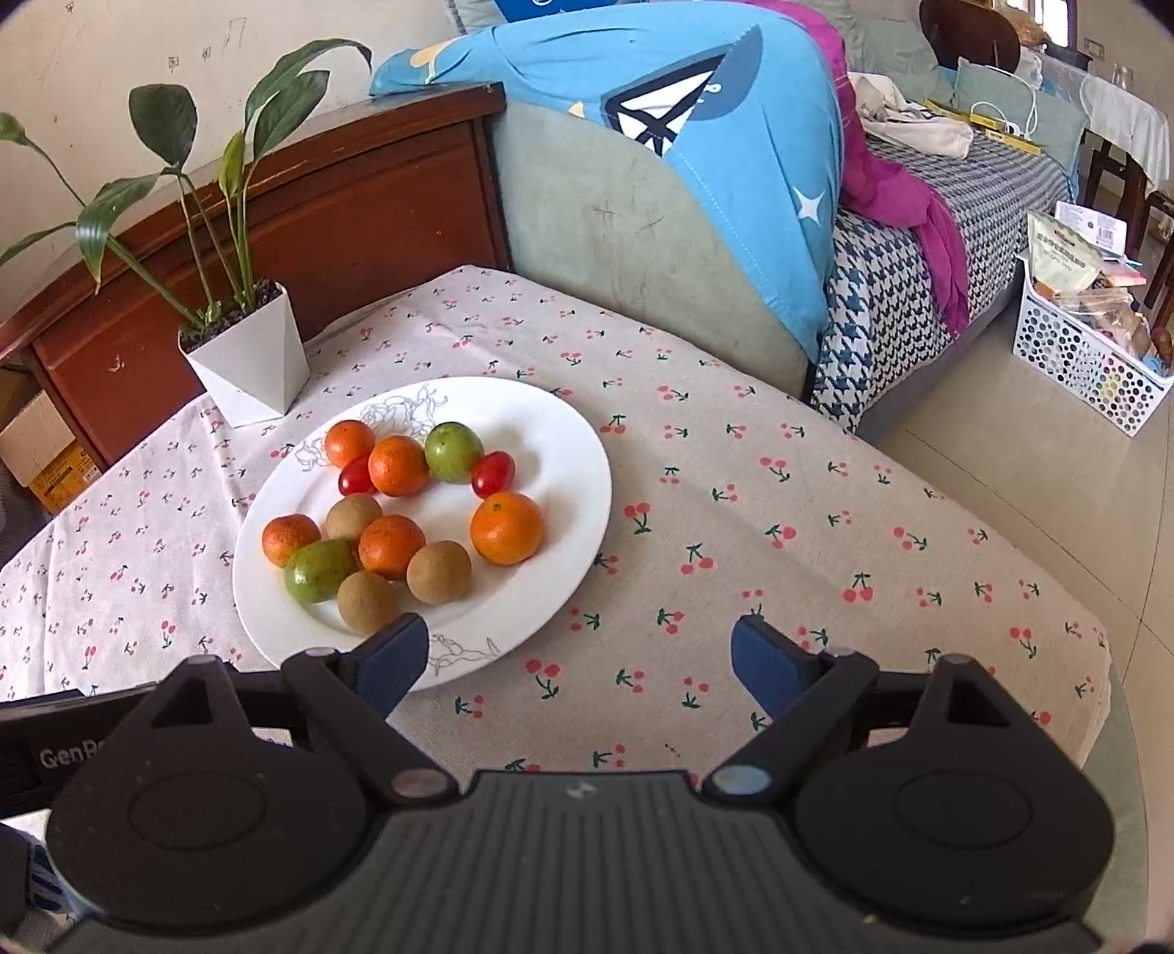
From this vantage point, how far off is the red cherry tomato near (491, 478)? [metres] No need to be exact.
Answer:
0.26 m.
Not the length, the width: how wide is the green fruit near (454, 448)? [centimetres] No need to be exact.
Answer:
3 cm.
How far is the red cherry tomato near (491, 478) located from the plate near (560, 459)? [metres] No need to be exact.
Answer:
0.04 m.
